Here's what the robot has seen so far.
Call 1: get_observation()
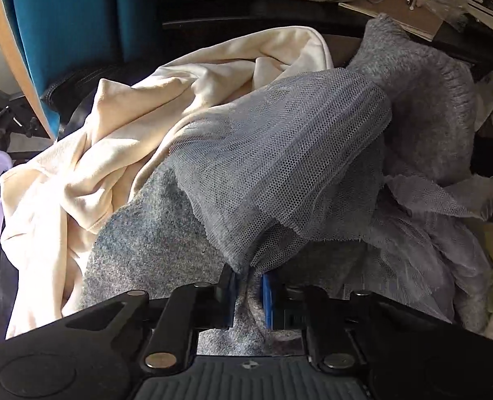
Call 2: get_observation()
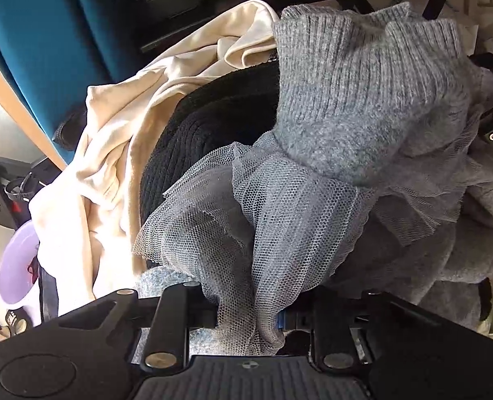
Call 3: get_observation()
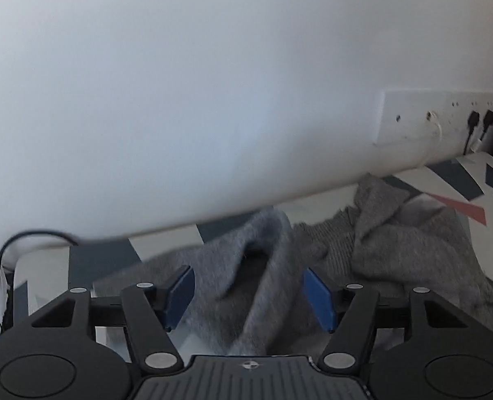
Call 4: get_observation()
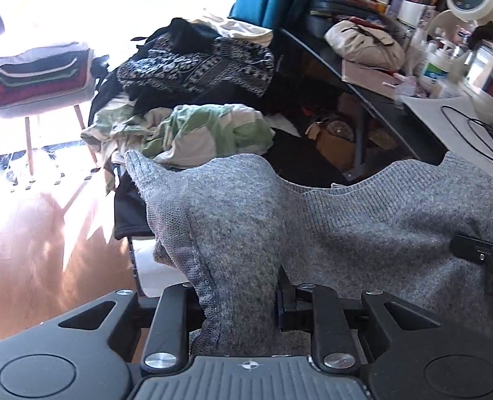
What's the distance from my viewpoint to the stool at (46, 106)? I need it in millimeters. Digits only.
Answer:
974
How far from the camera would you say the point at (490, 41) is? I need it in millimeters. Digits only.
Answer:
654
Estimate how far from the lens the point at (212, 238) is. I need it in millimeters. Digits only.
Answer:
121
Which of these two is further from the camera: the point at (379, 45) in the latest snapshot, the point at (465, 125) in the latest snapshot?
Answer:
point at (379, 45) in the latest snapshot
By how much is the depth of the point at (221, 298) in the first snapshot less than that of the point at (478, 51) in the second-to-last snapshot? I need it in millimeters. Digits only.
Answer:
267
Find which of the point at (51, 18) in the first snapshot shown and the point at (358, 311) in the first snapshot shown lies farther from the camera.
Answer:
point at (51, 18) in the first snapshot shown
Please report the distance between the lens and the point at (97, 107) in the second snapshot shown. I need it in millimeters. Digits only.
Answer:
258
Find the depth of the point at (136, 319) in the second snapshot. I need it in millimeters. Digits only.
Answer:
81
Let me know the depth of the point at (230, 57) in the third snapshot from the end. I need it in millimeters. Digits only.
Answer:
291
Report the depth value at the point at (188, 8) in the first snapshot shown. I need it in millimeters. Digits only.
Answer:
446
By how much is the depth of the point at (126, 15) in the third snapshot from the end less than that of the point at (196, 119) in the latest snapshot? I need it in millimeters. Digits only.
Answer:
185
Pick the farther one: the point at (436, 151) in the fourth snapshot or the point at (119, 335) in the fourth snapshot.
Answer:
point at (436, 151) in the fourth snapshot
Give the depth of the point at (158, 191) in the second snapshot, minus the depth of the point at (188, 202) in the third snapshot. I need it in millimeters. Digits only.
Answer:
-176
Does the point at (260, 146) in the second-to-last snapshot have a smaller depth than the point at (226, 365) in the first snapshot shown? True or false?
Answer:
false
